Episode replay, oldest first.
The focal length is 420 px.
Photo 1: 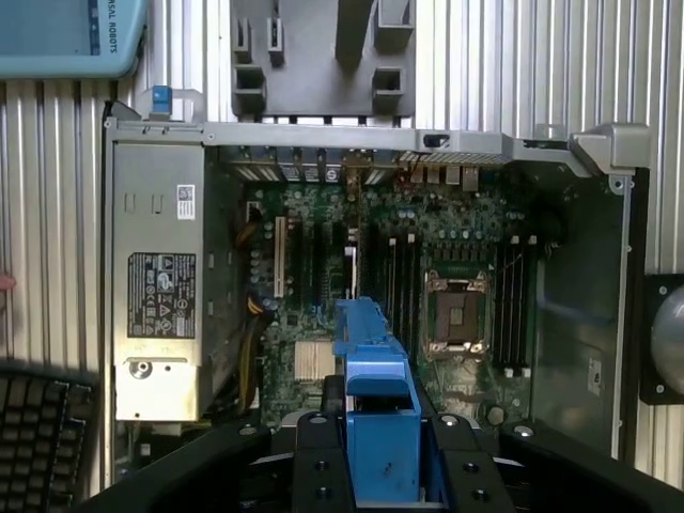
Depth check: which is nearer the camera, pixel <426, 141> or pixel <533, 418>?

pixel <426, 141>

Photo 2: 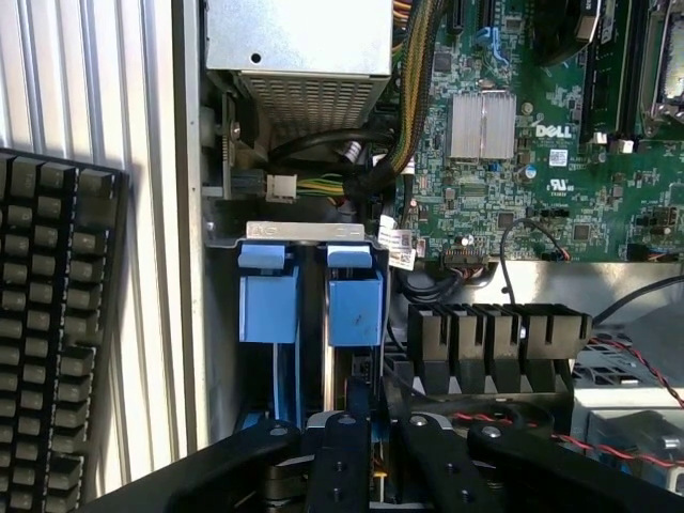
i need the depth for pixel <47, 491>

about 30.0 centimetres

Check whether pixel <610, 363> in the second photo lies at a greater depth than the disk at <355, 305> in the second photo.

yes

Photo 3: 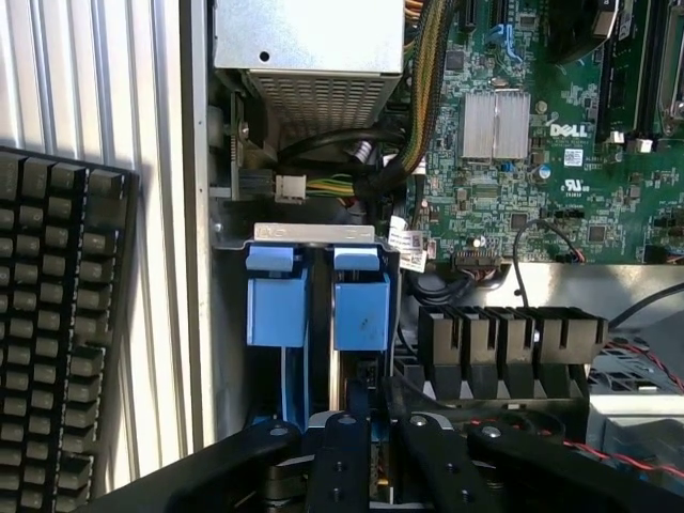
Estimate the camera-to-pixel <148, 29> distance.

about 29.2 centimetres

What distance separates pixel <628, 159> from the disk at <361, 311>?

about 25.3 centimetres

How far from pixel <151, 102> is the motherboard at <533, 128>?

about 27.0 centimetres

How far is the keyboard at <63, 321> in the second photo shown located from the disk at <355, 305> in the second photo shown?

about 23.1 centimetres

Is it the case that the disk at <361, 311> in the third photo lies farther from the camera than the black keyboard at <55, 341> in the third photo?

no

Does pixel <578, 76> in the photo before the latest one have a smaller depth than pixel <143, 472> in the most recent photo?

yes

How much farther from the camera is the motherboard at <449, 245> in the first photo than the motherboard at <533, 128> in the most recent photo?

18.1 centimetres

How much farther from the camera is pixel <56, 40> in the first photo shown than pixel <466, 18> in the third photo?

15.5 centimetres

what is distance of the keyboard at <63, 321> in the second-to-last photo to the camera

about 28.5 centimetres

